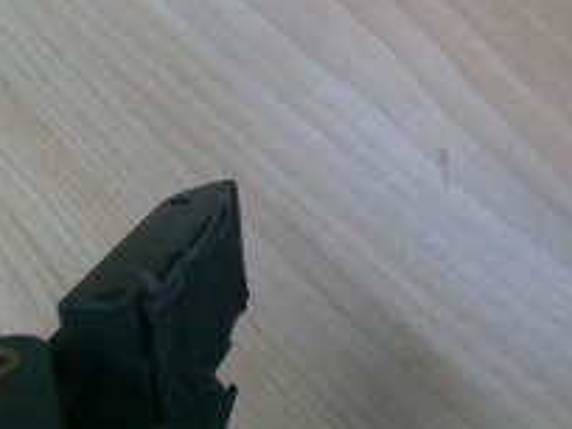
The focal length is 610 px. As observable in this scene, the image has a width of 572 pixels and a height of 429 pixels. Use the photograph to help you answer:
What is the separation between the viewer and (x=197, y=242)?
8.3 centimetres

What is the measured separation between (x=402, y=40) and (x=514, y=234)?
61 mm

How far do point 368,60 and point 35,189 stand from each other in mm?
86

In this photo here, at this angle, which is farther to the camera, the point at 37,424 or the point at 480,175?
the point at 480,175

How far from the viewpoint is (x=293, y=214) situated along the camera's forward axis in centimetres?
14.9

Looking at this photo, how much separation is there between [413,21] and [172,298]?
121 mm

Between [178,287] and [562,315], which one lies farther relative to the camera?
[562,315]

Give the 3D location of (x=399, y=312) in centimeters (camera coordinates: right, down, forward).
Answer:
(2.7, 2.3, 14.4)

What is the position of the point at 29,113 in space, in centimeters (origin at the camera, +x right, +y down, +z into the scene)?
(-5.8, -2.4, 15.3)

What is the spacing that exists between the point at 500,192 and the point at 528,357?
42 millimetres

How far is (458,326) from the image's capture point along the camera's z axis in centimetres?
14.4

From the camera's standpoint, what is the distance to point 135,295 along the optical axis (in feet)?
0.229

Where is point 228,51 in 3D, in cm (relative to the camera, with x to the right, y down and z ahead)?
(-1.4, -4.2, 16.0)

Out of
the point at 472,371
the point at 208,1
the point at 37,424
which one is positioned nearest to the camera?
the point at 37,424

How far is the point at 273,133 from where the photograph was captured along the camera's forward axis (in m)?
0.155

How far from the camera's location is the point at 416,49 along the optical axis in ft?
0.537

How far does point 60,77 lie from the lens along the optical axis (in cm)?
15.6

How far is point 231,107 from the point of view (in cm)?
15.6

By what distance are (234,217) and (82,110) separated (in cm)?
7.5

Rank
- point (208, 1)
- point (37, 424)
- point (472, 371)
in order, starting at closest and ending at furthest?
point (37, 424)
point (472, 371)
point (208, 1)

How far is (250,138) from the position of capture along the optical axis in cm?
15.4

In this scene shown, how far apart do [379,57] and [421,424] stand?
0.307 ft

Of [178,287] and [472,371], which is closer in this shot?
[178,287]
